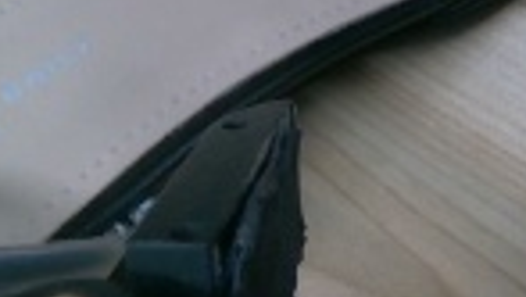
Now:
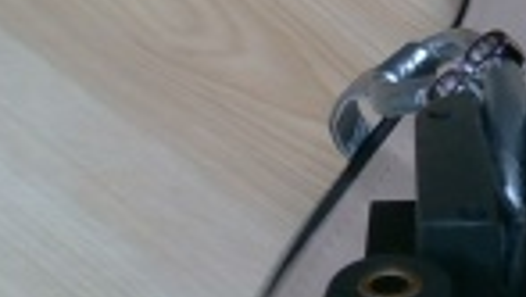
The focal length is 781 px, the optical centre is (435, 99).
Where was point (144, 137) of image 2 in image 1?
out of view
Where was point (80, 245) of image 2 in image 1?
out of view
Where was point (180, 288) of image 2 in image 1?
out of view
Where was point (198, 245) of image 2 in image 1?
out of view
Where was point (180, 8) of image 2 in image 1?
out of view
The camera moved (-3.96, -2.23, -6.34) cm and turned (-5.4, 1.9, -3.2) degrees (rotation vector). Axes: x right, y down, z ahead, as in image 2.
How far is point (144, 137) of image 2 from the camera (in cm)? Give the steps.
Match in image 1: out of view, so can't triangulate
Depth by eye ≈ 23.0 cm
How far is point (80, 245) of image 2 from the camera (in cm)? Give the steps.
Match in image 1: out of view, so can't triangulate
Depth by eye ≈ 22.5 cm
